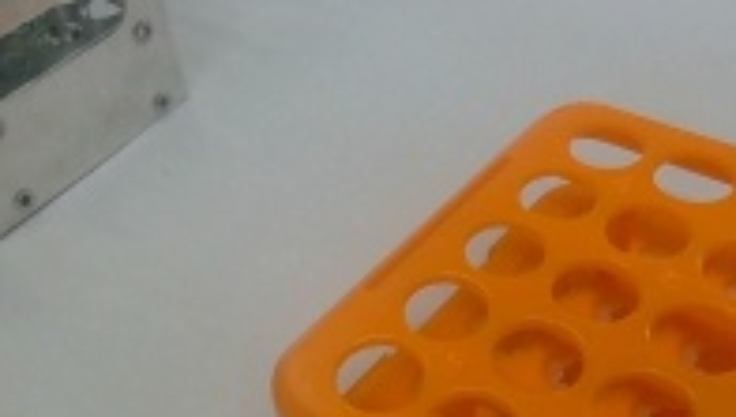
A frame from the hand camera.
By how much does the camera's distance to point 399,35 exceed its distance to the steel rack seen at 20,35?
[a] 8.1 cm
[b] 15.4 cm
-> [a]
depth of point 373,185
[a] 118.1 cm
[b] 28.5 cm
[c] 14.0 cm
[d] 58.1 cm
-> [b]
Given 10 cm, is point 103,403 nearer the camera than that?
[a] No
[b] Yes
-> [a]
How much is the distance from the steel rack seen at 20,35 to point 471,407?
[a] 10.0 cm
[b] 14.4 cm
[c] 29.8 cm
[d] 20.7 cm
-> [d]
